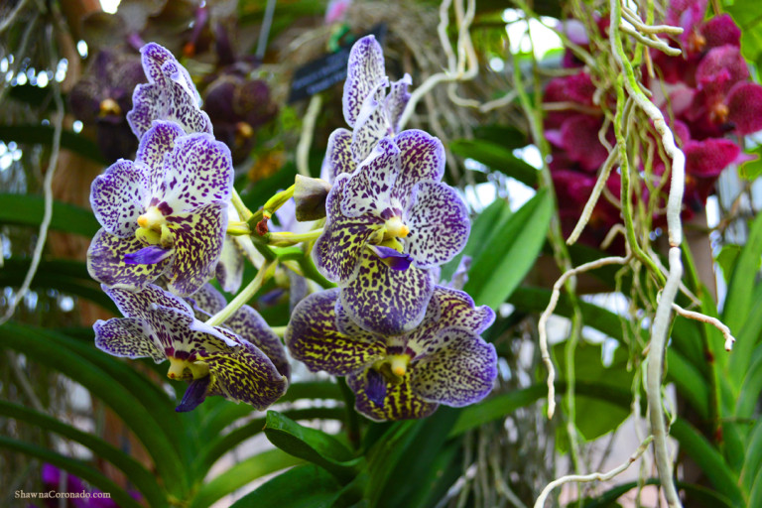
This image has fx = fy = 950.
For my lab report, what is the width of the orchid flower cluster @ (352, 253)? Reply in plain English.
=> About 13.8cm across.
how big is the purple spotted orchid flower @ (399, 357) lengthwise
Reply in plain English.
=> I'd say 7.4cm.
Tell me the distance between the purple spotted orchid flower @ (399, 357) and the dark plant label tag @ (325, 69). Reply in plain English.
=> 28.9cm or so.
